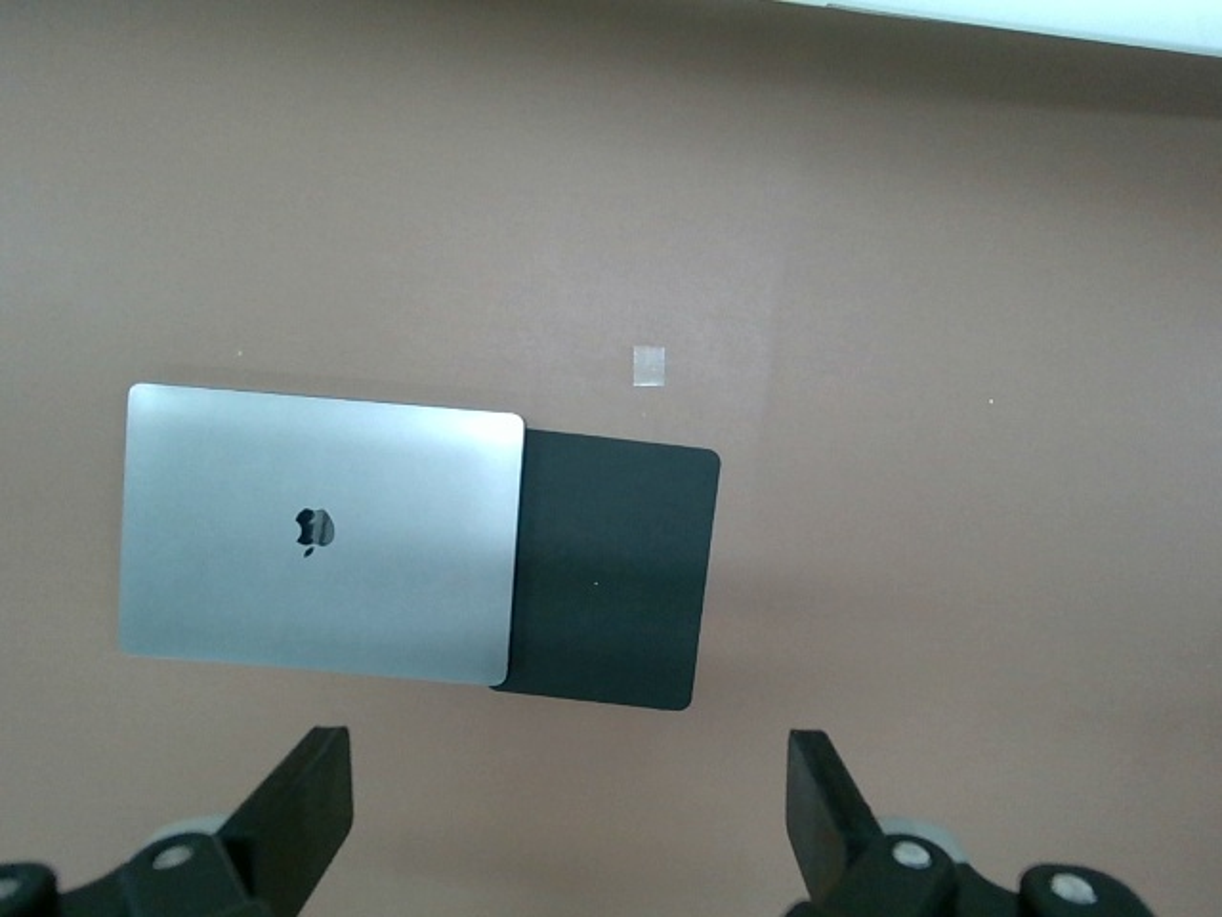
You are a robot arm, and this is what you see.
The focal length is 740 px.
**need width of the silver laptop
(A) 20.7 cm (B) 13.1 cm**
(A)

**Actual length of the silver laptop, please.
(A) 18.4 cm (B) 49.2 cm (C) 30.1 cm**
(C)

